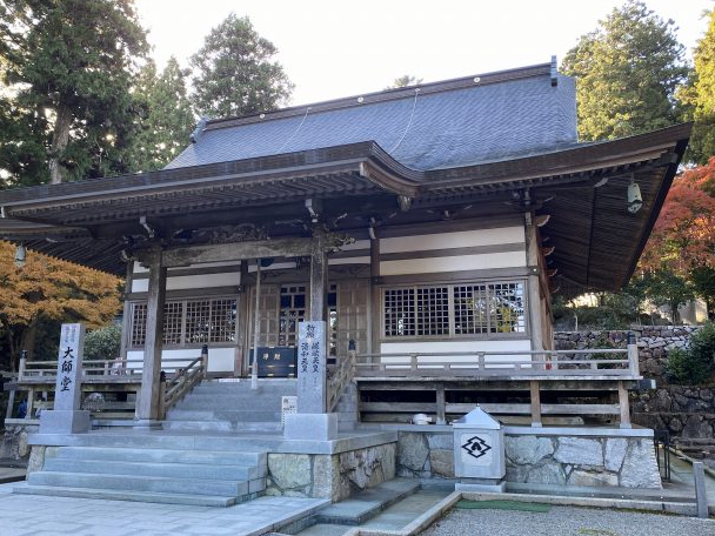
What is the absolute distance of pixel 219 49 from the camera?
34.6 m

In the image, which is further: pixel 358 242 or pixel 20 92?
pixel 20 92

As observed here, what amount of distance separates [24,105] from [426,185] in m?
19.1

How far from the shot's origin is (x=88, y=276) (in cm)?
1955

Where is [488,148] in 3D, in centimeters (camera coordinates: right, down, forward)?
(294, -268, 1251)

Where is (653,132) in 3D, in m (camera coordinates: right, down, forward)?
(4.33, -1.99, 8.23)

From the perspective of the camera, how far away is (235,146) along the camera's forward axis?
17.3 meters

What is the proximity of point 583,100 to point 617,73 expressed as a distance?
82.3 inches

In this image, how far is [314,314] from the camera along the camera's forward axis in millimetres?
9345

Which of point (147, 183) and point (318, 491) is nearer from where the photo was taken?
point (318, 491)

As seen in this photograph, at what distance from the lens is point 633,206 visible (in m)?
9.14

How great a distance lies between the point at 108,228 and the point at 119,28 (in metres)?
16.3

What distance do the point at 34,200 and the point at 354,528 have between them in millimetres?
7955

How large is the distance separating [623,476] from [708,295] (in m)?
16.6

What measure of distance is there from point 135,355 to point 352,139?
26.7 feet

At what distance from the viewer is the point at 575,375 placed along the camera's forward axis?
9035 millimetres

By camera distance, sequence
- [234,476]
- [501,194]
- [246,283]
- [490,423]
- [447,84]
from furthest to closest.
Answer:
[447,84], [246,283], [501,194], [490,423], [234,476]

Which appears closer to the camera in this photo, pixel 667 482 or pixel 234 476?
pixel 234 476

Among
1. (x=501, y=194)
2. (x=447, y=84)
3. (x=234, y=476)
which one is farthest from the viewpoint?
(x=447, y=84)

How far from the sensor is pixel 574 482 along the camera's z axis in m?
8.83

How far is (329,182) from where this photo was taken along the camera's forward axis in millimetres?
8704

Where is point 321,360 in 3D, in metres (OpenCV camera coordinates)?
(-0.51, 1.32, 7.82)

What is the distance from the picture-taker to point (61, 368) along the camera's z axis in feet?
30.0
